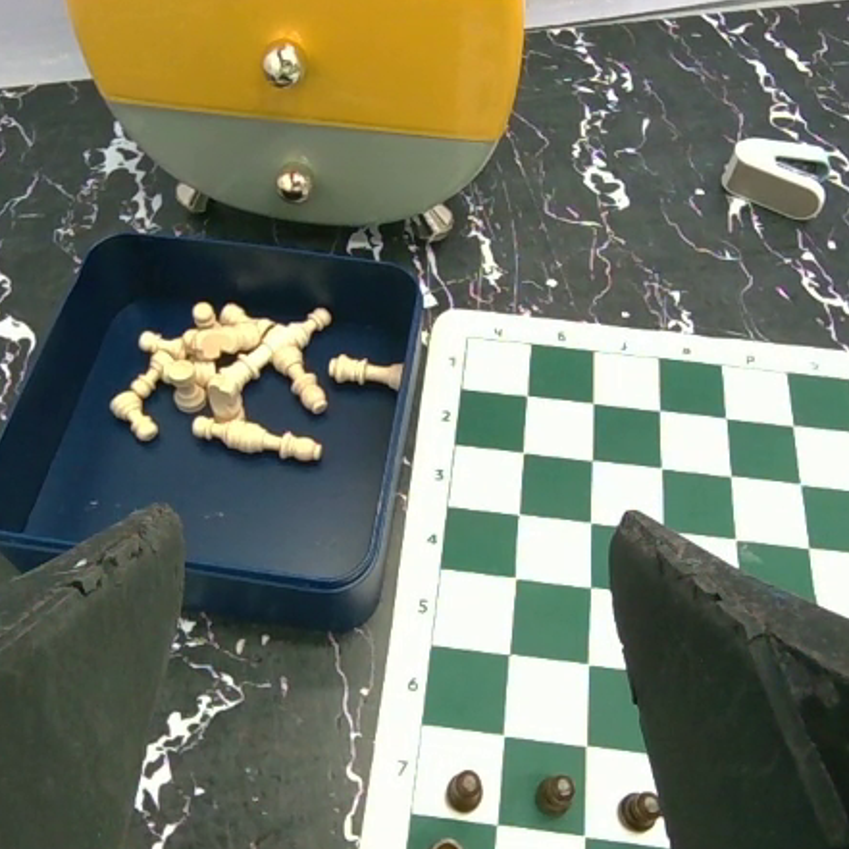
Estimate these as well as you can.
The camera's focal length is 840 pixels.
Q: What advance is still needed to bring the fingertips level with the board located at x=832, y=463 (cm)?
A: 18.9 centimeters
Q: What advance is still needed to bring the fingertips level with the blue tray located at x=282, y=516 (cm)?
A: 15.4 centimeters
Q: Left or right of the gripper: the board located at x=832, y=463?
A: right
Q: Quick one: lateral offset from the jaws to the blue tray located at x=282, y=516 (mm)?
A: 61 millimeters to the left
